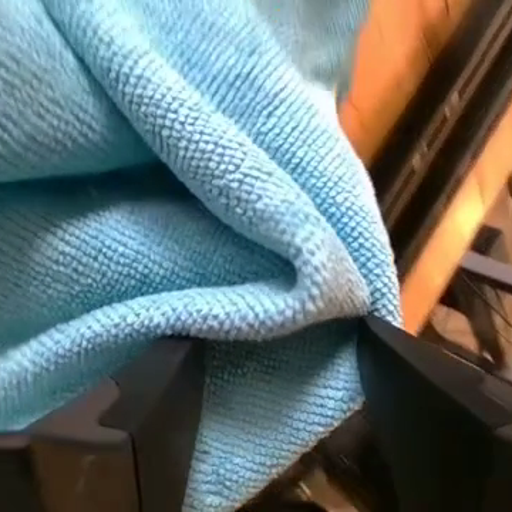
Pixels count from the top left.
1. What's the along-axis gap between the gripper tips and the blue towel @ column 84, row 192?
1.1 cm
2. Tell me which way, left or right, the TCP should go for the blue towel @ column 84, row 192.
left
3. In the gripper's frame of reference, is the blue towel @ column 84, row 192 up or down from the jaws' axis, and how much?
up by 3.2 cm
